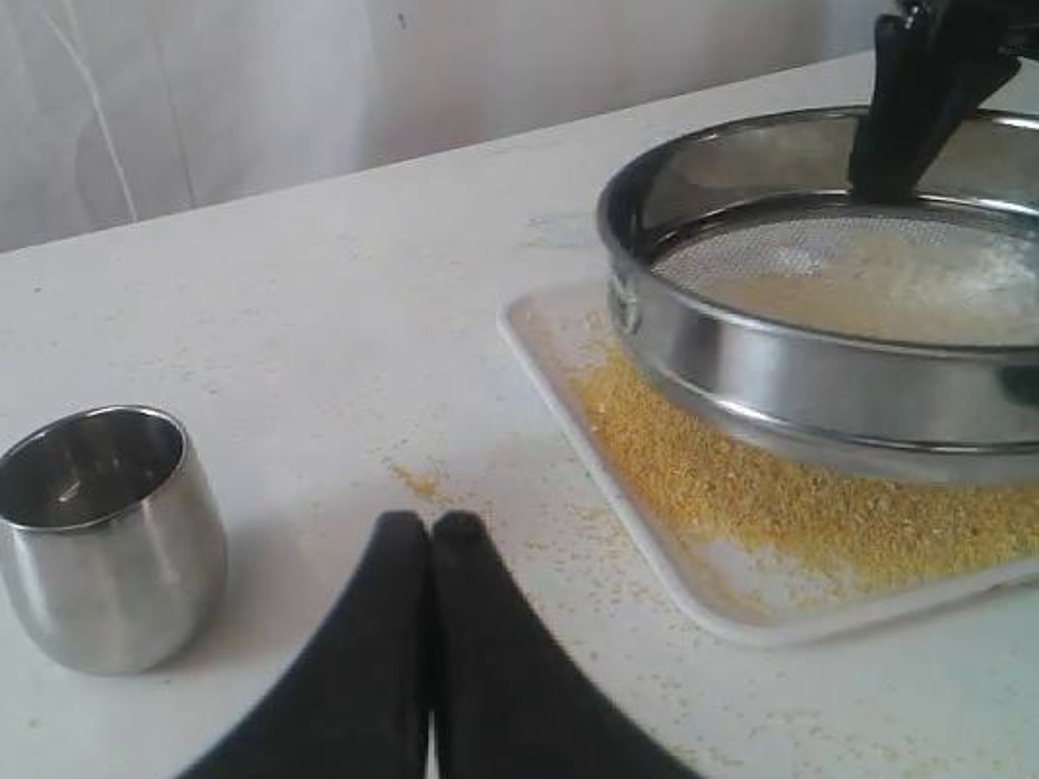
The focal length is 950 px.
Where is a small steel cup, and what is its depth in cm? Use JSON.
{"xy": [107, 537], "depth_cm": 30.7}
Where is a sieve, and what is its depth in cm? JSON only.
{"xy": [828, 380], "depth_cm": 29.1}
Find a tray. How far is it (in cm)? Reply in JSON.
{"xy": [576, 419], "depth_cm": 44.1}
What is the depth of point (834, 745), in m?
0.295
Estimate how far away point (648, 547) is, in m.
0.369
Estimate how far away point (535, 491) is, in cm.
40.5
